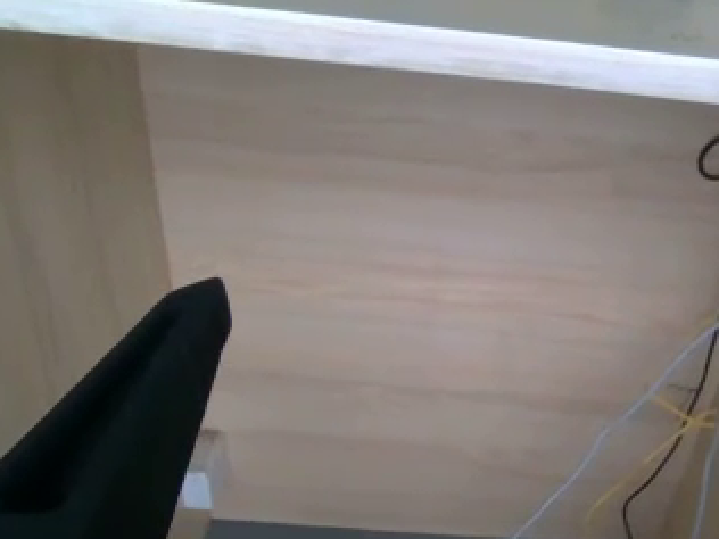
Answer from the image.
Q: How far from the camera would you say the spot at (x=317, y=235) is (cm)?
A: 89.3cm
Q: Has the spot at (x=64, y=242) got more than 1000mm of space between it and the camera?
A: No
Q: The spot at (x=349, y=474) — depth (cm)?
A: 112.0cm
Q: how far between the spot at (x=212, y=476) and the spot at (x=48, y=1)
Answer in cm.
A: 89.0cm
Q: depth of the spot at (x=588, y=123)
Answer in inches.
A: 31.0in
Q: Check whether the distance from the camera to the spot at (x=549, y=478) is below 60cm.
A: No
